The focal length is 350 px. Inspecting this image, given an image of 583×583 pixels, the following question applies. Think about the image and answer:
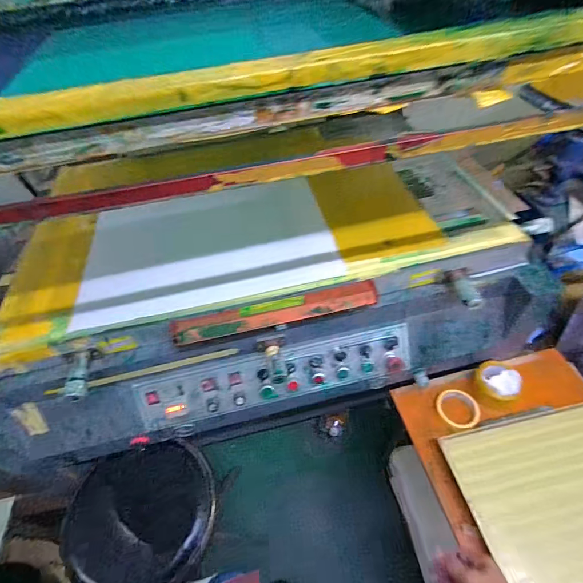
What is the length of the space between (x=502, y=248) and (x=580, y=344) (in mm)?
1041

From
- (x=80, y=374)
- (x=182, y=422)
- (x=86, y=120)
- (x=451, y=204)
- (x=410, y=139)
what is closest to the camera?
(x=86, y=120)

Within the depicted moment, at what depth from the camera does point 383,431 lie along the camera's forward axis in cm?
126.8

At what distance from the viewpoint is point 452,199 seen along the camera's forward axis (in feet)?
2.909

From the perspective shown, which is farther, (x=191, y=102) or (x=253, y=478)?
(x=253, y=478)

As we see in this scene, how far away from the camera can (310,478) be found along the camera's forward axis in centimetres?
129.7

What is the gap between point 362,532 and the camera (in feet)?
3.894

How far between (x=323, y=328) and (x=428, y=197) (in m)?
0.439

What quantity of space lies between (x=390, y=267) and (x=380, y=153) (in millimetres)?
362

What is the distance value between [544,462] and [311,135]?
3.498 ft

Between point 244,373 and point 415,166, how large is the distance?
772 mm

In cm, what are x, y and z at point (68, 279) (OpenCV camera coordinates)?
(-51.0, -2.8, 80.0)

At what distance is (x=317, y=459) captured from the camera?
1.319 meters

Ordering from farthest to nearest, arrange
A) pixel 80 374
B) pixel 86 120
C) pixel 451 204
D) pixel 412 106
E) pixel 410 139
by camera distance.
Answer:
1. pixel 412 106
2. pixel 451 204
3. pixel 80 374
4. pixel 410 139
5. pixel 86 120

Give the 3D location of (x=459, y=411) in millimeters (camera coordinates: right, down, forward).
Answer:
(407, 291, 843)

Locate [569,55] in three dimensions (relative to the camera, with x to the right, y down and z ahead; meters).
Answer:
(0.313, -0.266, 0.393)

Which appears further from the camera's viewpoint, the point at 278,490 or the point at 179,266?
the point at 278,490

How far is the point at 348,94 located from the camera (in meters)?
0.367

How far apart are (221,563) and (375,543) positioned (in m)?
0.506

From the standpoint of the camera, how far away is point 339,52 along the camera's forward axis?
349 mm

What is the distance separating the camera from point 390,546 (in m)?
1.139

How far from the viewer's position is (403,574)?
1086 mm

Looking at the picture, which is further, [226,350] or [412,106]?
[412,106]
